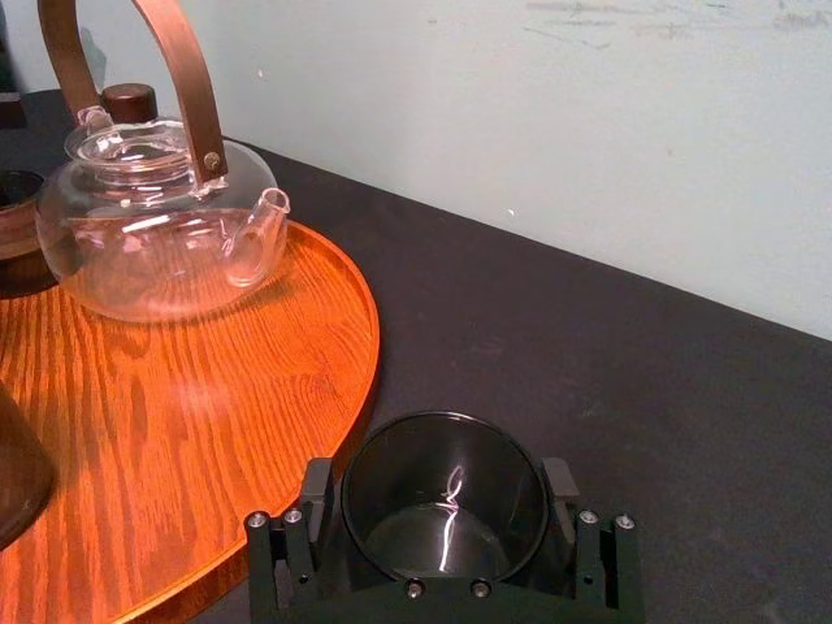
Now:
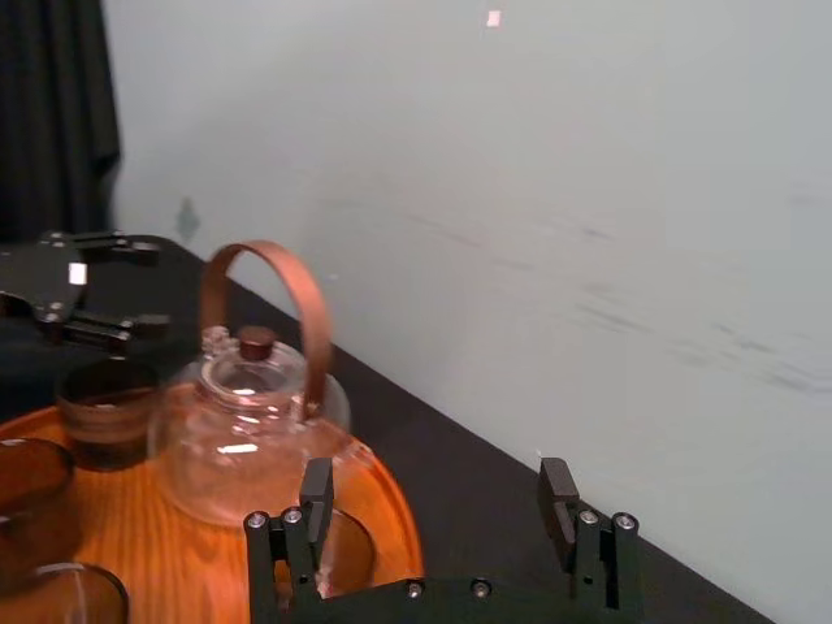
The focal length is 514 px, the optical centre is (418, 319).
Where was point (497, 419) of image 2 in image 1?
[464, 189]
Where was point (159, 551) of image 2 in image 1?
[83, 357]
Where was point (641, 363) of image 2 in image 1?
[616, 63]
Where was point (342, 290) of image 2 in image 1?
[271, 88]
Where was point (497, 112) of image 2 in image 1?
out of view
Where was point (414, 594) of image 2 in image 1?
on the gripper
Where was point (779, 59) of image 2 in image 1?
out of view
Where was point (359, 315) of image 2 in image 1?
[296, 112]
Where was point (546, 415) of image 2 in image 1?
[516, 167]
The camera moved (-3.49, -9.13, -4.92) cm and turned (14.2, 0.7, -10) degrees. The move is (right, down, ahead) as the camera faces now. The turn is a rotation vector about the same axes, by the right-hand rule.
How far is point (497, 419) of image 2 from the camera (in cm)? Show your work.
Match in image 1: (464, 189)
Lens distortion: small
Corrected for the turn = (464, 189) rotated by (-14.2, -0.7, 10) degrees = (467, 328)
Parallax in y = 328 − 419 = -91 px
Pixels from centre = 328 − 319 = 9 px
Depth = (focal length × move down − pixels from centre × move ahead) ÷ parallax = (514 × (-9.13) − 9 × (-4.92)) ÷ (-91) = (-4692.82 − (-44.28)) ÷ (-91) = -4648.54 ÷ (-91) = 51.1 cm
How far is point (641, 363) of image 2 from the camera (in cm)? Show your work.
Match in image 1: (616, 63)
Lens distortion: small
Corrected for the turn = (616, 63) rotated by (-14.2, -0.7, 10) degrees = (622, 241)
Parallax in y = 241 − 363 = -122 px
Pixels from centre = 241 − 319 = -78 px
Depth = (focal length × move down − pixels from centre × move ahead) ÷ parallax = (514 × (-9.13) − (-78) × (-4.92)) ÷ (-122) = (-4692.82 − 383.76) ÷ (-122) = -5076.58 ÷ (-122) = 41.6 cm
